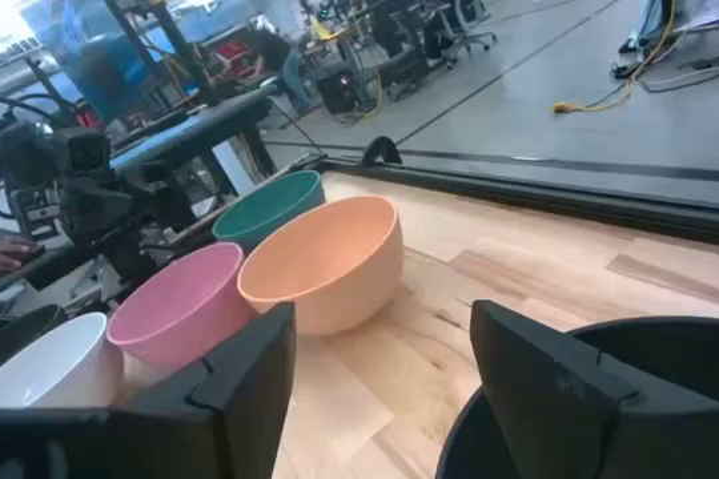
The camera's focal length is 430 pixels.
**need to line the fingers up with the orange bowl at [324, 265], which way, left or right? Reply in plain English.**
Relative to my fingers, the orange bowl at [324, 265] is on my left.

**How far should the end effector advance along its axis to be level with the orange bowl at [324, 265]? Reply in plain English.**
Ignoring sideways offset, the orange bowl at [324, 265] is ahead of the fingertips along the approach axis by 30.6 centimeters.

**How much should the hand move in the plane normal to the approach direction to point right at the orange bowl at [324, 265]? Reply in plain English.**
To center the orange bowl at [324, 265] on the tool axis, the gripper moves 3.0 centimeters to the left and 12.1 centimeters down.

